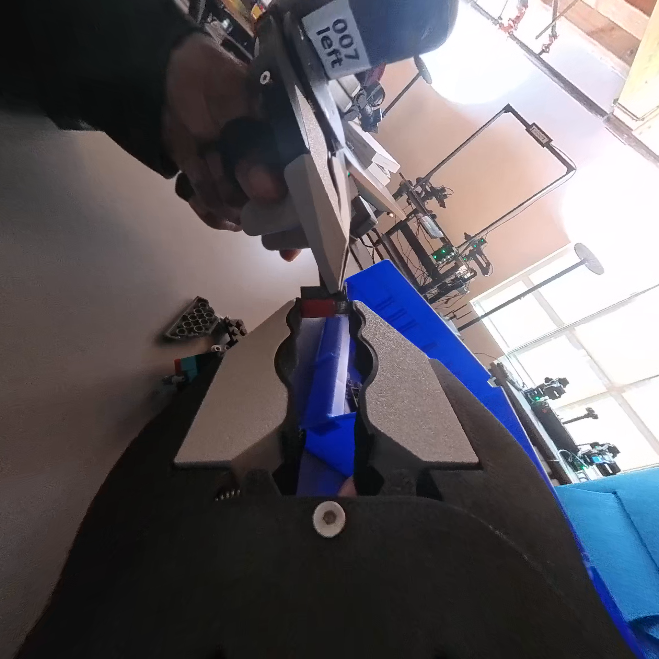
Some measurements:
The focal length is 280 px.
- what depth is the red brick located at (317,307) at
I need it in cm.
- Roughly 13.7cm.
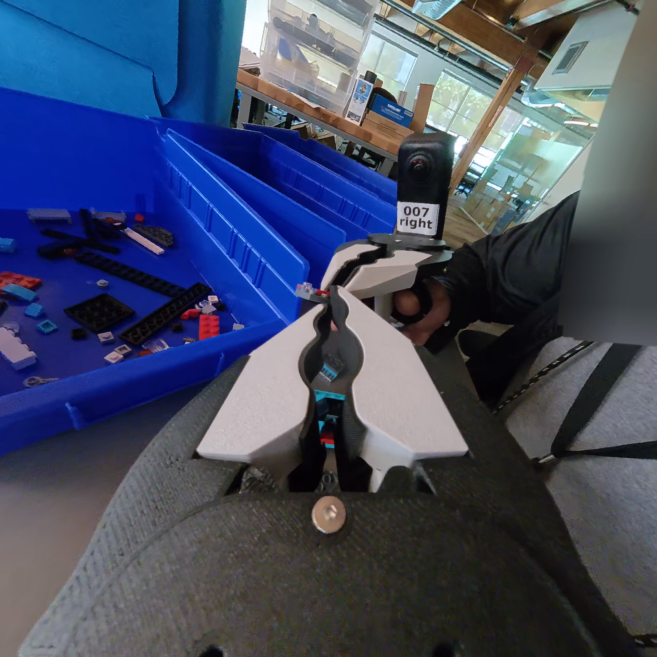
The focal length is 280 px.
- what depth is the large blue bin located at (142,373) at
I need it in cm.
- Roughly 15.2cm.
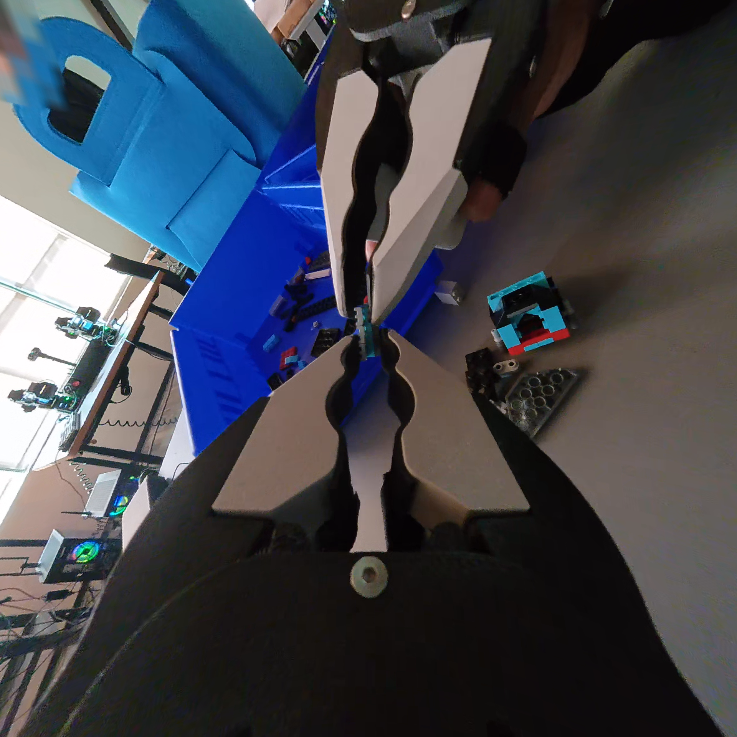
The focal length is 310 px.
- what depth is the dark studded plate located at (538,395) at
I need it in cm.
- Roughly 17.5cm.
